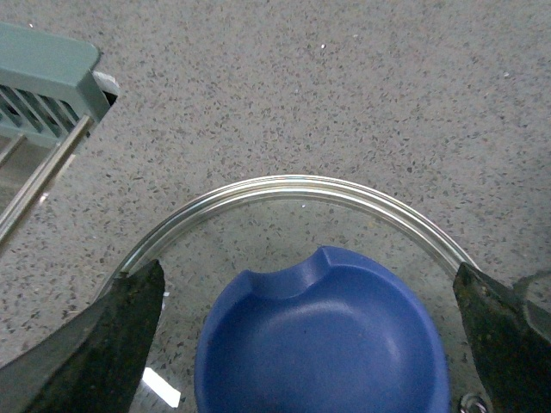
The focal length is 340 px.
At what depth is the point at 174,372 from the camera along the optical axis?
0.13 metres

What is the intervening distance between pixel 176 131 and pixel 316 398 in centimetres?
14.9

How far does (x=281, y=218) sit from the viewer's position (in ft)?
0.52

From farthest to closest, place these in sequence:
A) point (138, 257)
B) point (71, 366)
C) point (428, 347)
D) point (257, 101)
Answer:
point (257, 101) > point (138, 257) > point (428, 347) > point (71, 366)

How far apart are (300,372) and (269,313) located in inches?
0.68

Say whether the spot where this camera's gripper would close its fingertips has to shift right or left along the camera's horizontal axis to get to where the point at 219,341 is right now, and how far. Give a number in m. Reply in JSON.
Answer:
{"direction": "left", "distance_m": 0.024}

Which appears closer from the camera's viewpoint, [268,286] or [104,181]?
[268,286]

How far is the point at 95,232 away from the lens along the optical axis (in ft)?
0.51

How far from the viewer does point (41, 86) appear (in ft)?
0.69

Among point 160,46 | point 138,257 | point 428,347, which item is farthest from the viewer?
point 160,46

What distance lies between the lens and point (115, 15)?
237 millimetres

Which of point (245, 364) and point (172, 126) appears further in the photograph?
point (172, 126)

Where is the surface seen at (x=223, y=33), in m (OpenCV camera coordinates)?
(-0.035, -0.120, 0.229)

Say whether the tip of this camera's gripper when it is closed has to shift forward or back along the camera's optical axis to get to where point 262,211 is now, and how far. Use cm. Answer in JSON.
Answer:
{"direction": "forward", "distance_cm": 5.9}

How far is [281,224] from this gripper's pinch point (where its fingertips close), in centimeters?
5.8

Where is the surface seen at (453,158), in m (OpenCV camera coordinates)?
(0.094, -0.028, 0.180)

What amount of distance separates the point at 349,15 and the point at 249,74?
9.3cm

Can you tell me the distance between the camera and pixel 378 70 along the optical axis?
0.21 m

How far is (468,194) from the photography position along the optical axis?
169 millimetres

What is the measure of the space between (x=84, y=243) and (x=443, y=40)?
25.0 centimetres

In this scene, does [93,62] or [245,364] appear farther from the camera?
[93,62]

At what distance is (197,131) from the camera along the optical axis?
0.19m

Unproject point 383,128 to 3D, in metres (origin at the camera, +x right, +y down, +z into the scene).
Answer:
(0.060, -0.046, 0.190)

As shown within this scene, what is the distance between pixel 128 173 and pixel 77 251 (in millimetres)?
45

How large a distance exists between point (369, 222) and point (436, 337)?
0.08 meters

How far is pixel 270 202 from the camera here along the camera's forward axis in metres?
0.16

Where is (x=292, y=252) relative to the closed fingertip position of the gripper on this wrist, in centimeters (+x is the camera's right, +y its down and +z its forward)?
(-0.3, -0.1, 4.9)
